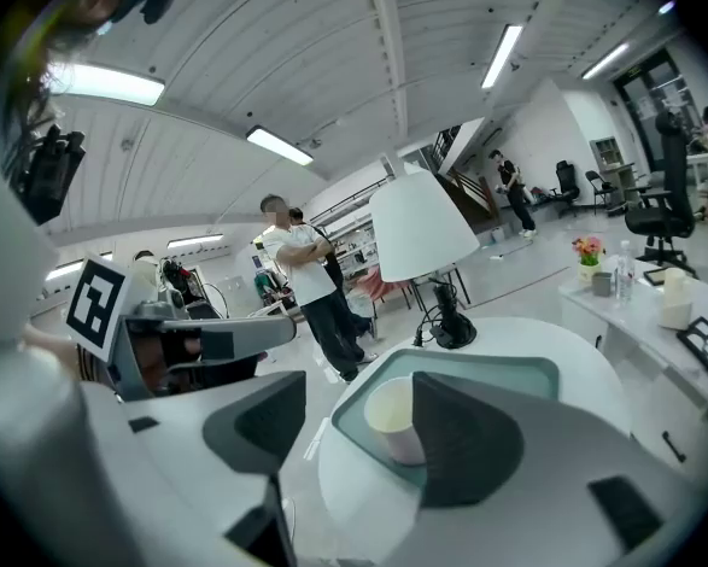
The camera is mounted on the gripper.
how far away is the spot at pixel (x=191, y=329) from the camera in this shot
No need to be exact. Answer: The spot at pixel (x=191, y=329) sits about 4 inches away.
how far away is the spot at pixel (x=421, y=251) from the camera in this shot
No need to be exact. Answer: The spot at pixel (x=421, y=251) sits about 11 inches away.
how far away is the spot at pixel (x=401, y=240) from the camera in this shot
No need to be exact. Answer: The spot at pixel (x=401, y=240) sits about 12 inches away.
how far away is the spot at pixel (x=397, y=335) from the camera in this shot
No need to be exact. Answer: The spot at pixel (x=397, y=335) sits about 71 inches away.
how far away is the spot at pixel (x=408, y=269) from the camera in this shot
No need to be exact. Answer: The spot at pixel (x=408, y=269) sits about 12 inches away.
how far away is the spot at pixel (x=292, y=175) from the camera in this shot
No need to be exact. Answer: The spot at pixel (x=292, y=175) sits about 118 inches away.
